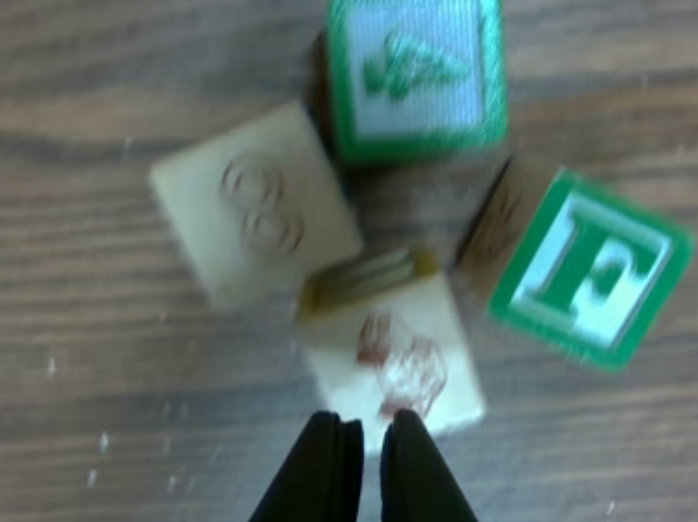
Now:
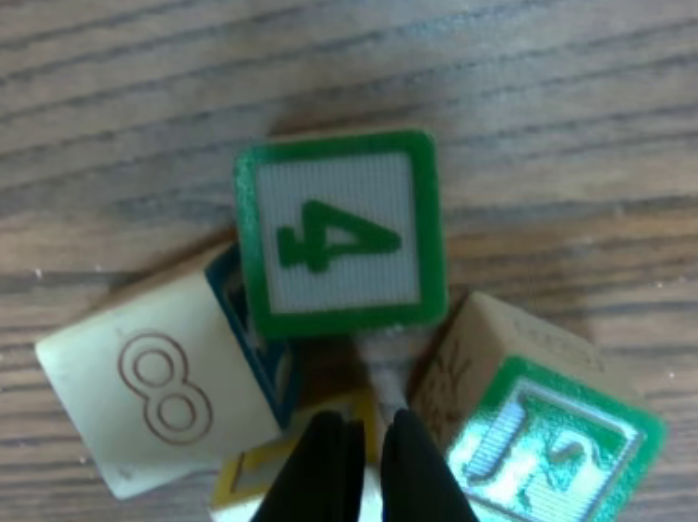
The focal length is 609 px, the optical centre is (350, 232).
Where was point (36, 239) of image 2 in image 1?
[126, 110]
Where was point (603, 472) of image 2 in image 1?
[638, 285]
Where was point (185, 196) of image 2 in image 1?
[261, 69]
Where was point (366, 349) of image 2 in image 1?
[423, 209]
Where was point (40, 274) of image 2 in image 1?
[129, 142]
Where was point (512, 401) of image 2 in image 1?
[563, 215]
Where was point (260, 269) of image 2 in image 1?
[348, 97]
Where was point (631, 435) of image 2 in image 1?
[663, 246]
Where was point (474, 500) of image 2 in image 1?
[529, 308]
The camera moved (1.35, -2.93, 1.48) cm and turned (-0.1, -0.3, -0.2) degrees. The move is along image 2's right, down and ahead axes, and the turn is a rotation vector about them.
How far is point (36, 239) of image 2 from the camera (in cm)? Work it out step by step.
Match in image 1: (126, 110)
Lens distortion: small
With the camera's turn undone = (126, 110) rotated by (0.1, 0.3, 0.2) degrees = (130, 108)
Shift in y = 108 - 239 = -131 px
Pixels from centre = 108 - 232 = -124 px
Depth = (focal length * move down - pixels from centre * move ahead) / shift = (609 * (-2.93) - (-124) * 1.48) / (-131) = (-1784.37 - (-183.52)) / (-131) = -1600.85 / (-131) = 12.2 cm
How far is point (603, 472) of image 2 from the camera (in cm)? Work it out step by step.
Match in image 1: (638, 285)
Lens distortion: small
With the camera's turn undone = (638, 285) rotated by (0.1, 0.3, 0.2) degrees = (642, 285)
Shift in y = 285 - 472 = -187 px
Pixels from centre = 285 - 232 = 53 px
Depth = (focal length * move down - pixels from centre * move ahead) / shift = (609 * (-2.93) - 53 * 1.48) / (-187) = (-1784.37 - 78.44) / (-187) = -1862.81 / (-187) = 10.0 cm
